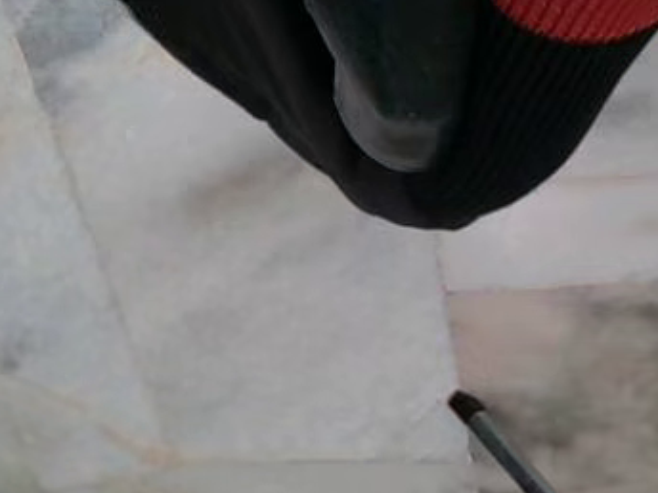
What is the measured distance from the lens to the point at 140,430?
829 mm

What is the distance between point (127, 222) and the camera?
2.383ft

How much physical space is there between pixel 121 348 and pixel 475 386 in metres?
0.363

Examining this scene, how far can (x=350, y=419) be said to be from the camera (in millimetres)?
831

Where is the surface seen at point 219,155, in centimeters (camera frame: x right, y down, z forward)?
(-9.5, -8.2, 70.1)

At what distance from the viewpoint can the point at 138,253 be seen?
74.1cm

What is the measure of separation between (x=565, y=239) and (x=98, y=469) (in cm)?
54.3

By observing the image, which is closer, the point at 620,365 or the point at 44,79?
the point at 44,79

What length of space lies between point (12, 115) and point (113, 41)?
0.109 meters

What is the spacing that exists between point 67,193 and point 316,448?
36.7 cm

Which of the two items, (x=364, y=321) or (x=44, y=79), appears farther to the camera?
(x=364, y=321)

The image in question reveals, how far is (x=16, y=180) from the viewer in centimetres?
70.6

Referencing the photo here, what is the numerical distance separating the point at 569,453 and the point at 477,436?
143 mm

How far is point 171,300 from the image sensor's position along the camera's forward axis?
0.763 m

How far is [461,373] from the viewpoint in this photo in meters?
0.811

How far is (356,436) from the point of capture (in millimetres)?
842

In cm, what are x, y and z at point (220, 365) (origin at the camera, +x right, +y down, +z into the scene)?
(-10.6, 11.9, 79.7)

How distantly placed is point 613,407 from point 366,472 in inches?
11.35

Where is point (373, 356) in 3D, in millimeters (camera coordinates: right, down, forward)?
(48, 113, 799)

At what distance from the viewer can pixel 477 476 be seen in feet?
2.865
